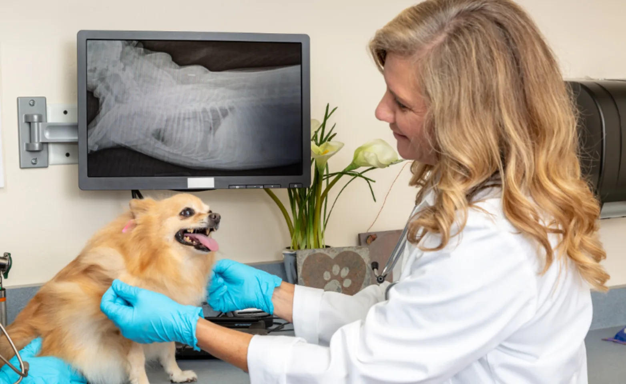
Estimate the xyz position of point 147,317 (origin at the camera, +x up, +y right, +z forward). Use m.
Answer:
(-0.22, -0.29, 1.00)

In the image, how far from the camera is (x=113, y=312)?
1006 mm

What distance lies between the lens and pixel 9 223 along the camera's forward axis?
4.86ft

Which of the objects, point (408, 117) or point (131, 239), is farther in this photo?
point (131, 239)

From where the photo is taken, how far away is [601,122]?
1.83 metres

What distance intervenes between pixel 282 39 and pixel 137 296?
851 mm

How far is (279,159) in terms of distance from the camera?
159cm

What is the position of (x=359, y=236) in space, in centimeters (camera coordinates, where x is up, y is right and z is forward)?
(-14, 15, 186)

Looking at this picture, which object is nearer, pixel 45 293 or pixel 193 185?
pixel 45 293

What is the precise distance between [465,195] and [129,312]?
604mm

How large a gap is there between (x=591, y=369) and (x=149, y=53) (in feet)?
4.68

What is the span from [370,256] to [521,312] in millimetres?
1023

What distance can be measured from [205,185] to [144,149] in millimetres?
181

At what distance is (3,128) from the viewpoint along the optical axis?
1467mm

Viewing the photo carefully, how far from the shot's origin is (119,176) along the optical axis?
148 centimetres

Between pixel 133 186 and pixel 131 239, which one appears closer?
pixel 131 239

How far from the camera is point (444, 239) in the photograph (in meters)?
0.82

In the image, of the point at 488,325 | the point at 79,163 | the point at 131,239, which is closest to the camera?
the point at 488,325

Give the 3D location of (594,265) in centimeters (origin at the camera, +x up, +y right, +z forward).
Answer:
(-11, 43, 87)

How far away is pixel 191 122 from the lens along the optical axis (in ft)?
5.05

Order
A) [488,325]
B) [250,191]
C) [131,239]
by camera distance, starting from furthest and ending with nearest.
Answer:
[250,191] > [131,239] > [488,325]

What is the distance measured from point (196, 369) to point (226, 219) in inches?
18.8

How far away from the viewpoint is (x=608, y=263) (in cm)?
214
